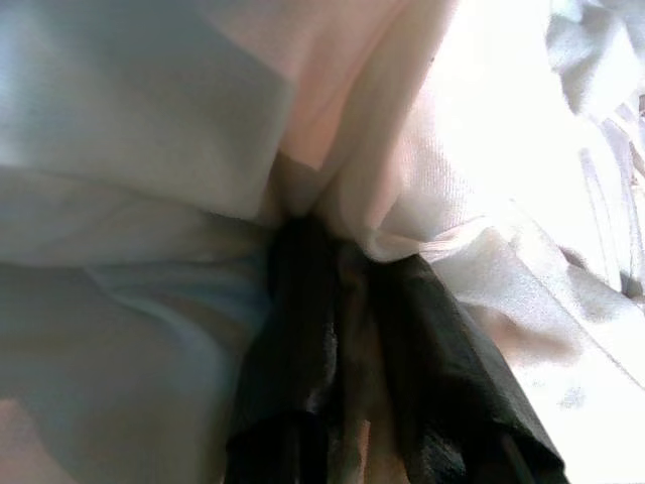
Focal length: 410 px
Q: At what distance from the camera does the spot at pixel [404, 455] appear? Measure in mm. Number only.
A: 64
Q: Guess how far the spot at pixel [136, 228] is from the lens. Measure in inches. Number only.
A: 2.9
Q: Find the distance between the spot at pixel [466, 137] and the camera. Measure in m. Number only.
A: 0.071
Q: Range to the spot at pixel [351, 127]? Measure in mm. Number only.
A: 70
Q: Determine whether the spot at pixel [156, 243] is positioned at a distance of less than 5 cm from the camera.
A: no
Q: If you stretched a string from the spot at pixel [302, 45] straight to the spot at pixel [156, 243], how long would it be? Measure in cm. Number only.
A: 4.3
